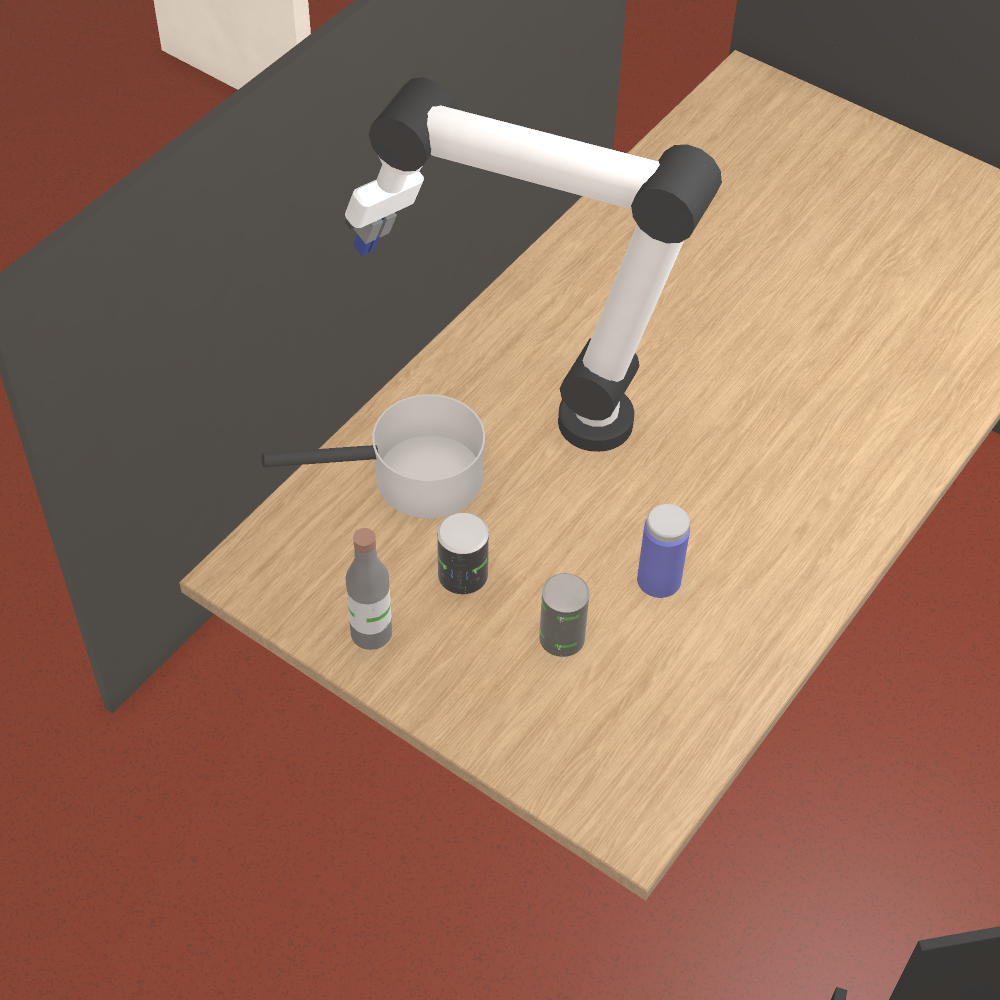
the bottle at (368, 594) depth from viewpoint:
8 ft
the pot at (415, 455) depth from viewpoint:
9 ft
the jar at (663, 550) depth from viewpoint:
8 ft
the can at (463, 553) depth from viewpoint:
8 ft
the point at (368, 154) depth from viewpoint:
10 ft
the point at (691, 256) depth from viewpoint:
10 ft
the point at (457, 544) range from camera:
8 ft
